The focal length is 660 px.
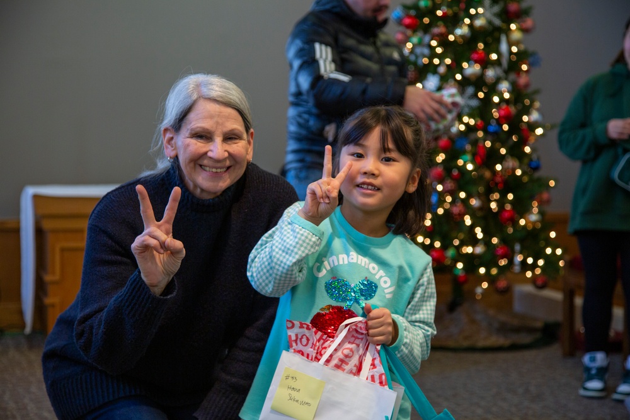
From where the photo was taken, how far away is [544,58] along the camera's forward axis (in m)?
5.30

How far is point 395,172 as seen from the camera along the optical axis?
1.50 meters

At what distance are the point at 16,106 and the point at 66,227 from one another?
1015 mm

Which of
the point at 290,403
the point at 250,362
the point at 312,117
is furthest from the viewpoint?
the point at 312,117

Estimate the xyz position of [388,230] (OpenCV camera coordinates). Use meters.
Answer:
(0.18, 0.05, 1.60)

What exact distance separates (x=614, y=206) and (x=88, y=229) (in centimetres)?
226

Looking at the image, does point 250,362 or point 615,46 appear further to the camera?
point 615,46

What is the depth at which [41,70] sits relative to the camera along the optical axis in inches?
166

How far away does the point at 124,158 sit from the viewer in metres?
4.42

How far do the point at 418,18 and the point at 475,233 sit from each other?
4.36 ft

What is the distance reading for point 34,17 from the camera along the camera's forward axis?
418 cm

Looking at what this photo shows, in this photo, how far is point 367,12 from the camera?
8.01ft

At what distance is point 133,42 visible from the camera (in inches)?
173

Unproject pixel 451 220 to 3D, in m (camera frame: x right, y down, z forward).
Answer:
(0.81, 0.06, 3.90)

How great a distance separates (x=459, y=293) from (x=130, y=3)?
2.87 meters

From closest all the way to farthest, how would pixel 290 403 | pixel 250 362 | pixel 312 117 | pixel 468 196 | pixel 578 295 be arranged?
pixel 290 403, pixel 250 362, pixel 312 117, pixel 468 196, pixel 578 295

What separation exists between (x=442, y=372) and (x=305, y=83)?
5.89 feet

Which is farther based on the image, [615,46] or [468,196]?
[615,46]

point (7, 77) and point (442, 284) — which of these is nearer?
point (7, 77)

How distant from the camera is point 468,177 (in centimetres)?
381

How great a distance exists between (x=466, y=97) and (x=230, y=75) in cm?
167

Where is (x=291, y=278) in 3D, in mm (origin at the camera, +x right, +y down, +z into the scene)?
(-49, 141, 1363)

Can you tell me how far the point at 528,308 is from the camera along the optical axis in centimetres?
467
